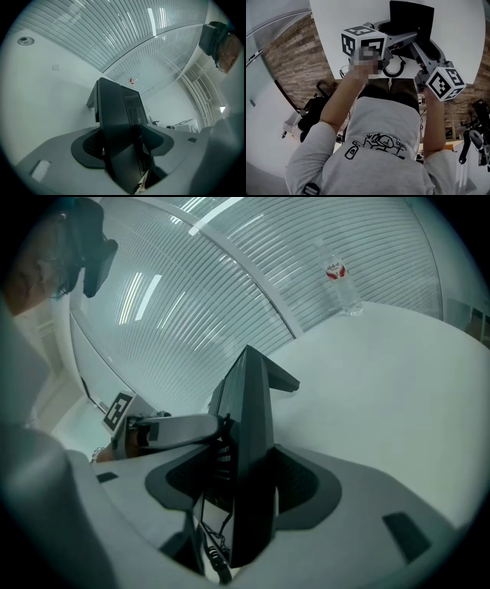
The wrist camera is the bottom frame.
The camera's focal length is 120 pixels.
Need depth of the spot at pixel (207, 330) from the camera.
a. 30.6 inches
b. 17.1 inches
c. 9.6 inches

b.

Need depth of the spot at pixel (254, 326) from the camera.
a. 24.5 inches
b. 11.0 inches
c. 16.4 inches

c.

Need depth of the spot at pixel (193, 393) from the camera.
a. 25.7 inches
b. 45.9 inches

a.

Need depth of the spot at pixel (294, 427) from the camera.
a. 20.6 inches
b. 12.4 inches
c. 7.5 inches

c.

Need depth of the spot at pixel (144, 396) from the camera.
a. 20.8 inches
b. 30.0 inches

b.

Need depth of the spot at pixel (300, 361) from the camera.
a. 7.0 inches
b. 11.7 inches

b.

